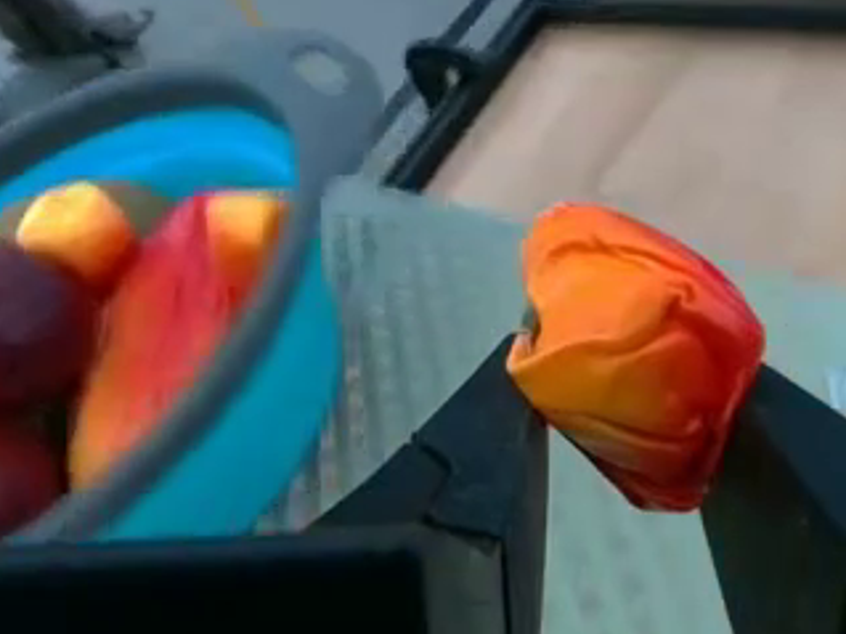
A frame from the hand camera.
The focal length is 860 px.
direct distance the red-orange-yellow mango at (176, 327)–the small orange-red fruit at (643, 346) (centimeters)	19
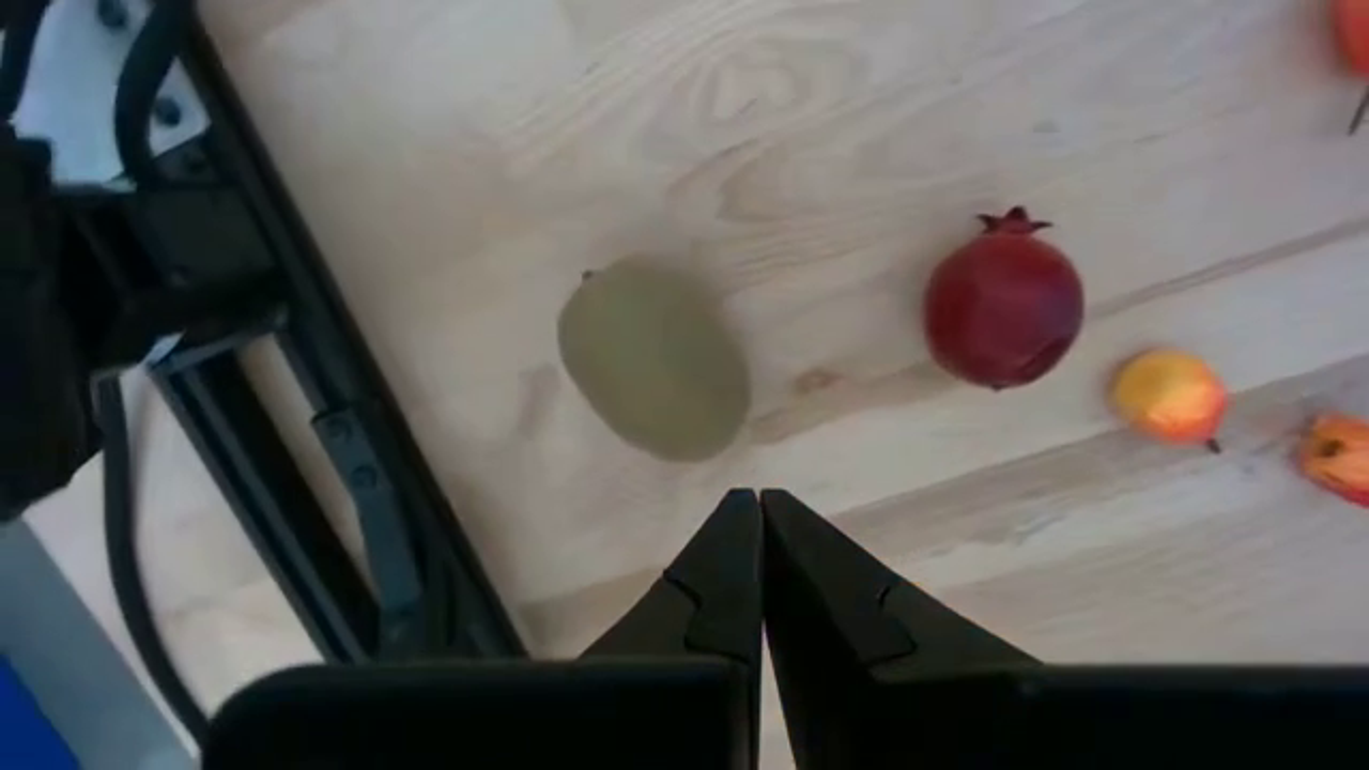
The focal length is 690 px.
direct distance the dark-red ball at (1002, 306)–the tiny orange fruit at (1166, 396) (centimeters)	8
